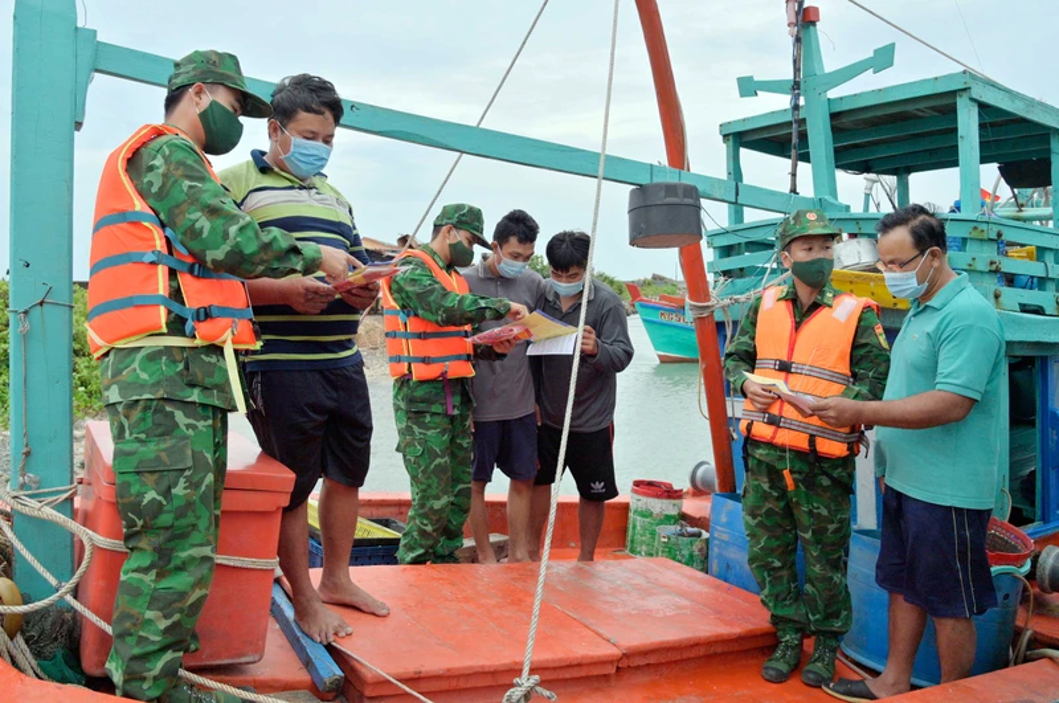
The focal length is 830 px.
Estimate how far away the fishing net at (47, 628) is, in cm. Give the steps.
Edges: (21, 631), (79, 631)
Actual size ≈ 18.0 cm
Apparent size = 79 - 21 = 58 px
Distance = focal length · actual size / apparent size = 830 · 18.0 / 58 = 257.6 cm
